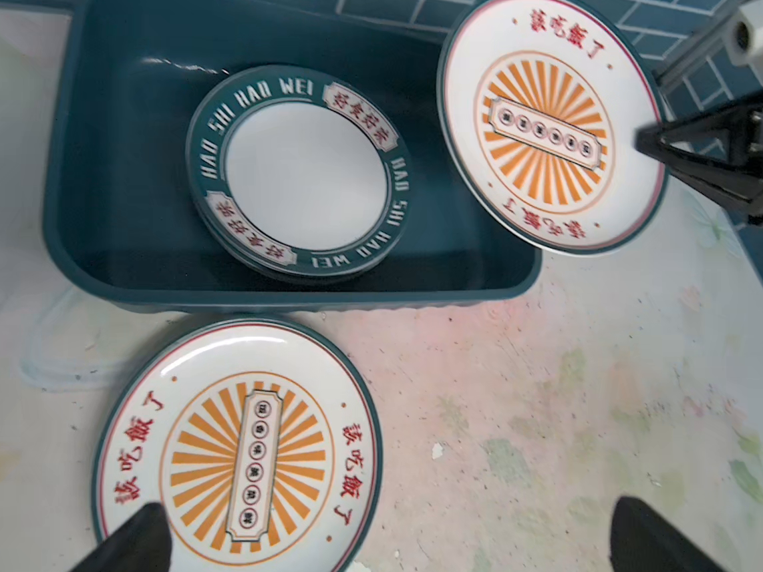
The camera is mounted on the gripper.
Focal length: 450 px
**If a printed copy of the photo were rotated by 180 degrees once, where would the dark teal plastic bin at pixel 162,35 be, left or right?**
Right

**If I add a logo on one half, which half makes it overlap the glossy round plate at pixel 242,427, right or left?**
Left

